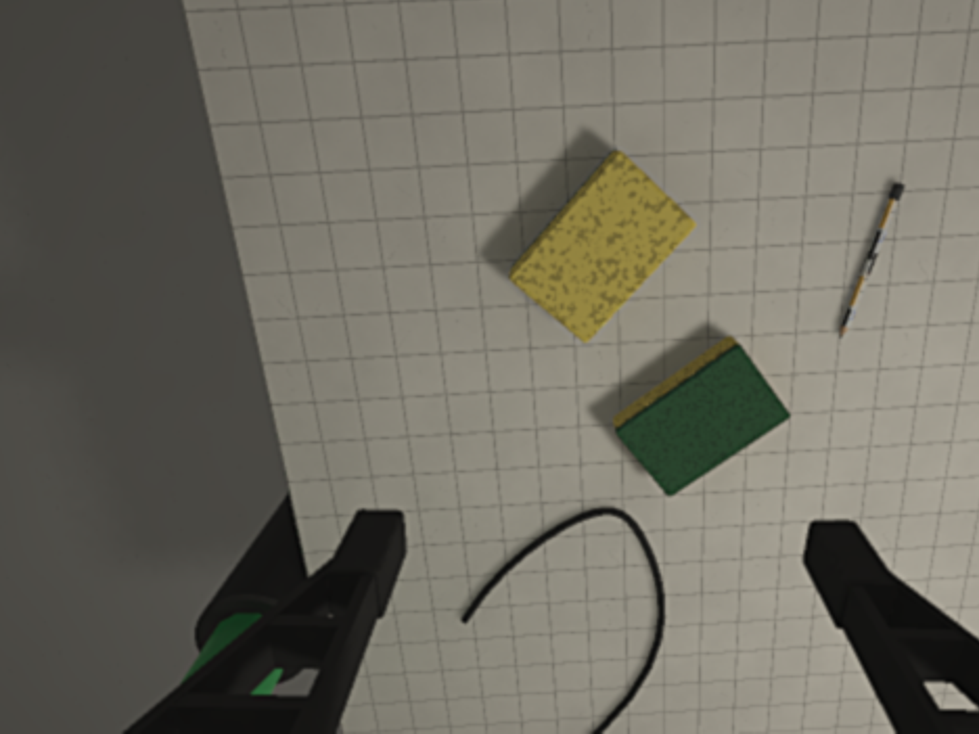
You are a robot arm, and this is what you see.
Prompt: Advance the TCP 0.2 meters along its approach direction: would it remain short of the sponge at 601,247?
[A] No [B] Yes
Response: B

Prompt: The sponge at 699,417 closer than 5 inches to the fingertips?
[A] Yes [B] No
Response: B

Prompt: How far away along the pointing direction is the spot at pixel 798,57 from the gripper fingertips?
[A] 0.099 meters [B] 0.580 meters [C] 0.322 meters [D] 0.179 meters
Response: C

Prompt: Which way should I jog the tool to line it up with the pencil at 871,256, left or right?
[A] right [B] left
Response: A

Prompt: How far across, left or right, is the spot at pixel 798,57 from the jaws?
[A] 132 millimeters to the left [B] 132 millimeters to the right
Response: B

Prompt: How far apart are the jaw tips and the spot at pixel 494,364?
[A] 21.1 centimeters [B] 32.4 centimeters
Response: B

